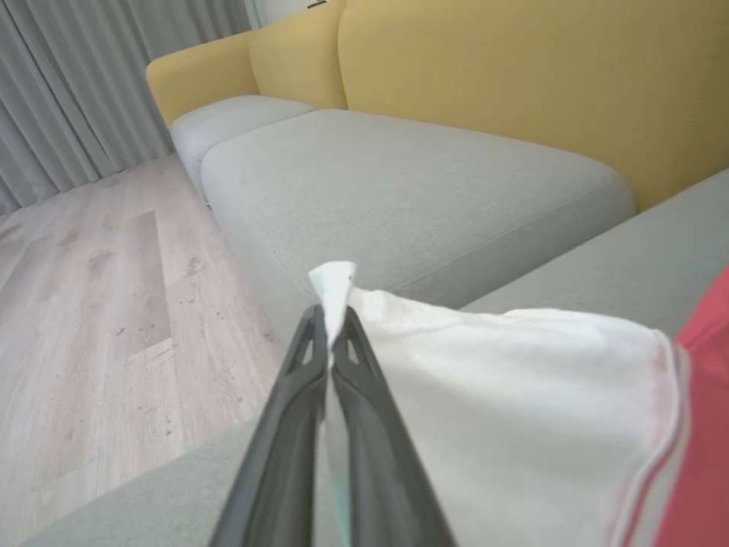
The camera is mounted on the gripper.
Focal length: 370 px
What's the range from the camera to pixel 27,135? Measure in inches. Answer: 96.1
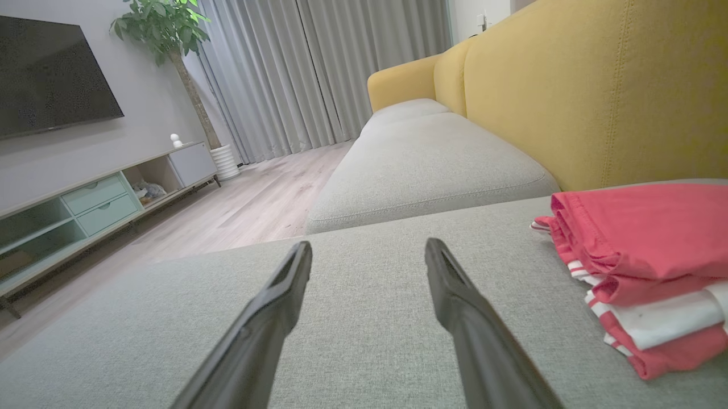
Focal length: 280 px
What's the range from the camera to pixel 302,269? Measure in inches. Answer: 3.8
